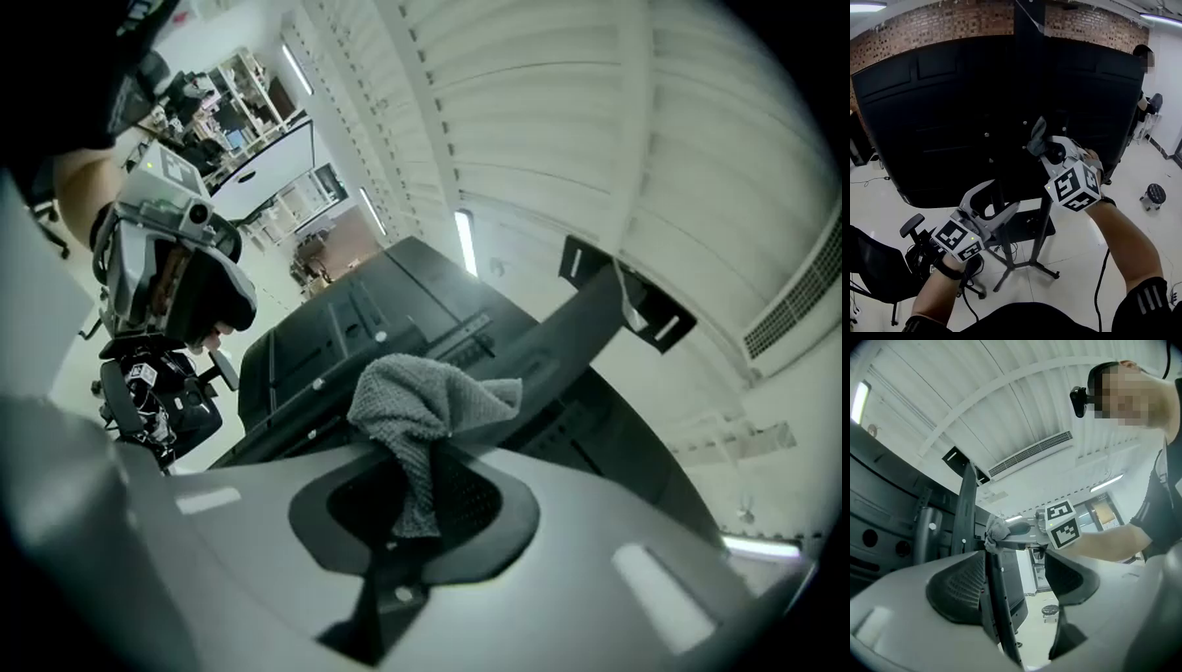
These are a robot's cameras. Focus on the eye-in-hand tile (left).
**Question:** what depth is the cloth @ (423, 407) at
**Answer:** 9 centimeters

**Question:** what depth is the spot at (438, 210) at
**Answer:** 253 centimeters

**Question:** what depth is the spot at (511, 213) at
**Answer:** 157 centimeters

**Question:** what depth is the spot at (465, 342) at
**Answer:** 32 centimeters

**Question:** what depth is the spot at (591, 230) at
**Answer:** 102 centimeters

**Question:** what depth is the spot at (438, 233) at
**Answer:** 299 centimeters

